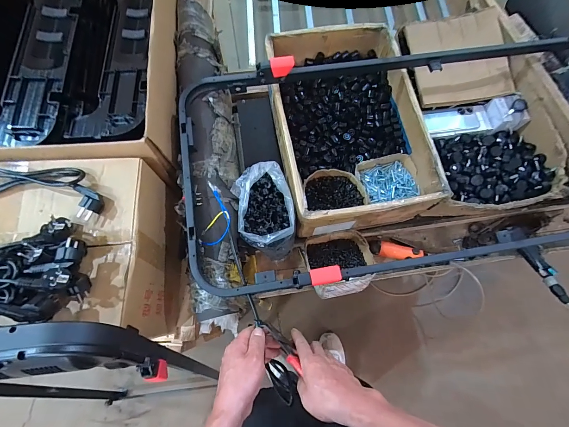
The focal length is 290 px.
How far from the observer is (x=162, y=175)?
0.629m

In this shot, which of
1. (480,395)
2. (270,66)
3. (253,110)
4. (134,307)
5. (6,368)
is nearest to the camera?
(6,368)

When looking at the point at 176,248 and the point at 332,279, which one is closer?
the point at 332,279

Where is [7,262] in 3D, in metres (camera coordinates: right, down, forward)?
(-0.432, 0.076, 0.444)

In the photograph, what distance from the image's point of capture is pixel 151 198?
58.3cm

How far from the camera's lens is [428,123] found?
0.825m

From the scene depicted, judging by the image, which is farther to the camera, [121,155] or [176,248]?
[176,248]

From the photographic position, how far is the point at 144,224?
1.795 feet

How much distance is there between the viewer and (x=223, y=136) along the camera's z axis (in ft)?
2.156

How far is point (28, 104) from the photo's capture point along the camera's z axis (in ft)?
1.960

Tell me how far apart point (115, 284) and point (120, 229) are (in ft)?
0.325

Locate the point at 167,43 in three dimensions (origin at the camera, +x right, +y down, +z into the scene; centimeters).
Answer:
(-28.7, -41.7, 70.1)

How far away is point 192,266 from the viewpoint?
0.527 m

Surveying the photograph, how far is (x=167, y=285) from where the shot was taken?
0.635 metres

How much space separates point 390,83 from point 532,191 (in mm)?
469

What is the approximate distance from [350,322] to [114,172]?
3.791 ft

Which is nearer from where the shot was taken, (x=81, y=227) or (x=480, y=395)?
(x=81, y=227)

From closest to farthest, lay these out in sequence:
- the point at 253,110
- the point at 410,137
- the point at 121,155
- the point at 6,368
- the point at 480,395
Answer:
the point at 6,368, the point at 121,155, the point at 410,137, the point at 253,110, the point at 480,395

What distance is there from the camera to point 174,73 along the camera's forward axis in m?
0.714

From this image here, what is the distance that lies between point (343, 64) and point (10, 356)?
821mm

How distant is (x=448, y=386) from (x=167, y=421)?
123.9 cm

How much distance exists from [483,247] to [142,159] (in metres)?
0.702

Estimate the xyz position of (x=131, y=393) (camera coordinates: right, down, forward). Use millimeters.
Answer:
(-649, 764, 1207)
